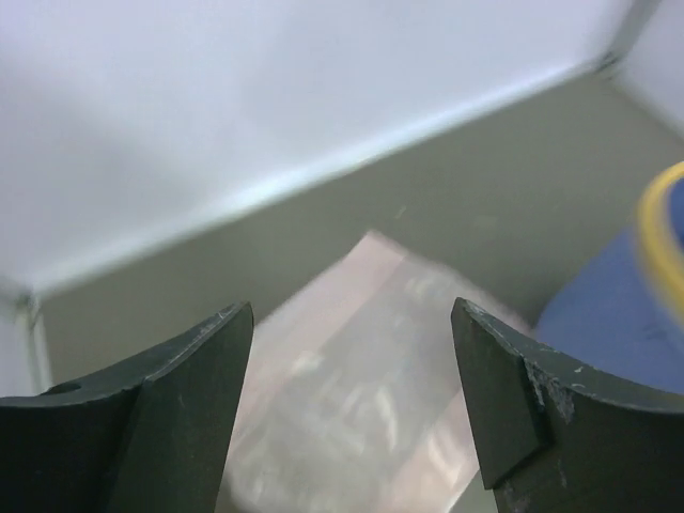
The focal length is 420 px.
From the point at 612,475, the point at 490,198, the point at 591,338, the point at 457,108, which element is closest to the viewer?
the point at 612,475

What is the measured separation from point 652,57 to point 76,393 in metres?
1.072

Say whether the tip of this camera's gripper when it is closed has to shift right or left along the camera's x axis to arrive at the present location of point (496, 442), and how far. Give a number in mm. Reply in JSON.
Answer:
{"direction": "right", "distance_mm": 36}

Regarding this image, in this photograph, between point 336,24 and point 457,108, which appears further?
point 457,108

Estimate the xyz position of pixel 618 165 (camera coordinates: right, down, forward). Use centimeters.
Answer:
(46.9, -15.9, 71.5)

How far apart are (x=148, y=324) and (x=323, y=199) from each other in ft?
1.081

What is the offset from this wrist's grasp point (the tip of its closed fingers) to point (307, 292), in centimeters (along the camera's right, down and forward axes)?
(-6.0, 3.2, 46.6)

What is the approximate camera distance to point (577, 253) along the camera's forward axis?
24.89 inches

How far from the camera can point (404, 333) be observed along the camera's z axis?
57.8cm

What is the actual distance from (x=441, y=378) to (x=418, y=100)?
0.457 metres

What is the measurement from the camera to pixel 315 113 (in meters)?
0.630

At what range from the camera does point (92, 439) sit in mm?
60

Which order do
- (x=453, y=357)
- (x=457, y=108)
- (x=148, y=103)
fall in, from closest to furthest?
(x=148, y=103), (x=453, y=357), (x=457, y=108)

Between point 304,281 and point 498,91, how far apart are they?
20.52 inches

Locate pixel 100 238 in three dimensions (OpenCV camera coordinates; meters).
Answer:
(-0.374, -0.028, 0.629)

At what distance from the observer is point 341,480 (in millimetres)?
493

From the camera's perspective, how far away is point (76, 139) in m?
0.492

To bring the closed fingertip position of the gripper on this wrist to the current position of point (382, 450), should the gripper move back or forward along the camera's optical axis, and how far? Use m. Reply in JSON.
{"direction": "forward", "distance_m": 0.358}

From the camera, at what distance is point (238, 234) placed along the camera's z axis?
67.0cm

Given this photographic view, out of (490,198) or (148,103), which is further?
(490,198)

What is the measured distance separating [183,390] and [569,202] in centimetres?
72.0

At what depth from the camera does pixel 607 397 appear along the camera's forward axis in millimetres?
66

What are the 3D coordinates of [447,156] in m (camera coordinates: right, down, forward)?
(0.176, -0.177, 0.735)

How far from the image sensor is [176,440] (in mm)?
87

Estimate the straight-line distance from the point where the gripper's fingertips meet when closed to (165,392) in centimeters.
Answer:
7.7

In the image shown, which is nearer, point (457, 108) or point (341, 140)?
point (341, 140)

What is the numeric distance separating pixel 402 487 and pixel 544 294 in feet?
1.084
